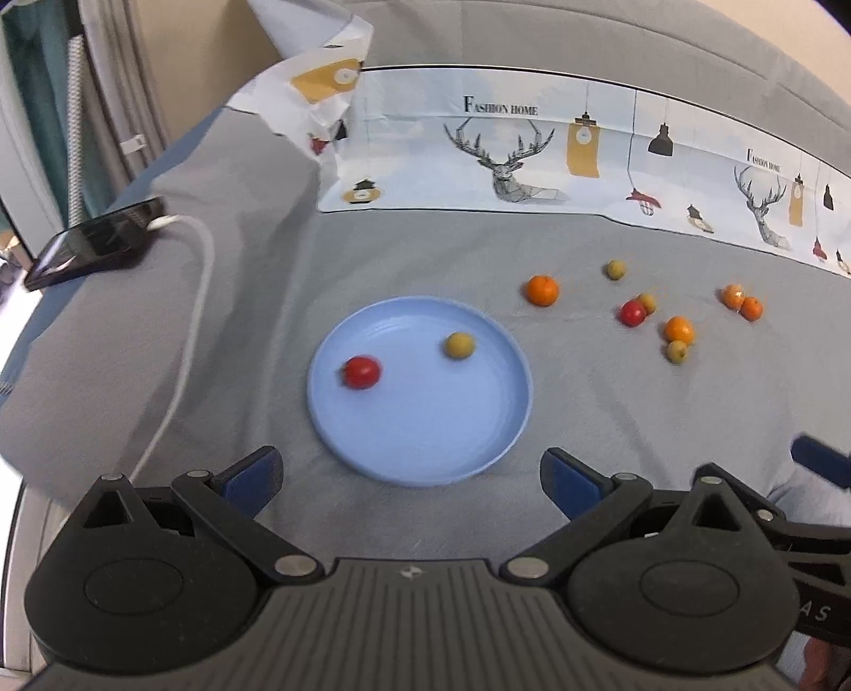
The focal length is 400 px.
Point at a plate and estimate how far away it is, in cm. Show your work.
Position in the image: (426, 456)
Endpoints: (307, 391), (531, 391)
Size in pixels = 531 − 307 = 224 px
Physical size ≈ 19.8 cm
Distance = focal length × physical size / size in pixels = 400 × 19.8 / 224 = 35.4 cm
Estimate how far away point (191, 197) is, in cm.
29.0
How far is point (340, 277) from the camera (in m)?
0.460
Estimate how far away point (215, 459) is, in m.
0.260
